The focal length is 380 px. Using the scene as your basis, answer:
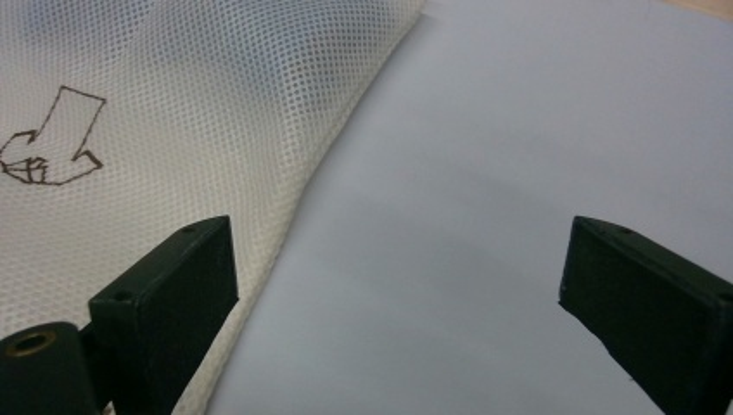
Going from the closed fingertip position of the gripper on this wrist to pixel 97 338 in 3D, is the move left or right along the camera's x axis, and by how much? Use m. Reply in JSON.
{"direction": "left", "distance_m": 0.053}

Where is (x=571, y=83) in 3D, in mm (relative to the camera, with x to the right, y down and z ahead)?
(135, -82, 244)

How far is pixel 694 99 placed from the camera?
0.240m

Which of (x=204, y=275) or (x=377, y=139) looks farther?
(x=377, y=139)

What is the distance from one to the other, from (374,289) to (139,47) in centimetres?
19.7

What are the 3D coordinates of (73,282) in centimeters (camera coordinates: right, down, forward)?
(-13.8, 3.5, 17.7)

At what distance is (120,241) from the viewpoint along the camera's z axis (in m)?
0.188

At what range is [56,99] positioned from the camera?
22.1 centimetres

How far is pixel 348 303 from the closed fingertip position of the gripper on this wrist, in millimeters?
80

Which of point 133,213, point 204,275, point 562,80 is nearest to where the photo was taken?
point 204,275

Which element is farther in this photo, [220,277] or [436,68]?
[436,68]

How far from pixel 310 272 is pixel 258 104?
0.097m

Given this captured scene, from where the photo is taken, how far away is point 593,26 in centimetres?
26.8

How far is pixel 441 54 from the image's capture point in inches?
9.98

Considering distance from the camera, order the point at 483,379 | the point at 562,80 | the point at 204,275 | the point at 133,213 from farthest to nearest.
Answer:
the point at 562,80, the point at 133,213, the point at 483,379, the point at 204,275

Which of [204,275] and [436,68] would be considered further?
[436,68]

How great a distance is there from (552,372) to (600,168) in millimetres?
120

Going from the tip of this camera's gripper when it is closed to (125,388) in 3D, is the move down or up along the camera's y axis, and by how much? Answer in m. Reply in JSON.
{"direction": "down", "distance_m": 0.022}

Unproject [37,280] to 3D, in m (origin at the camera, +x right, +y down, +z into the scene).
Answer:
(-0.154, 0.034, 0.175)

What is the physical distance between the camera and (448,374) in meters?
0.168

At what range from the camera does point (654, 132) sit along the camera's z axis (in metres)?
0.228

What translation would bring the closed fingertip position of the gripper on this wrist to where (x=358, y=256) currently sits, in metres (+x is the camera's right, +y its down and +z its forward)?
(-0.012, 0.016, 0.078)

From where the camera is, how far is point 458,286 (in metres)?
0.185

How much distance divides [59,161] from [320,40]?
0.527 feet

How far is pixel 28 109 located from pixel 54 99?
0.016 metres

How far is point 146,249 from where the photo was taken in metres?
0.186

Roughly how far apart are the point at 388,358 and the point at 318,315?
3.8 centimetres
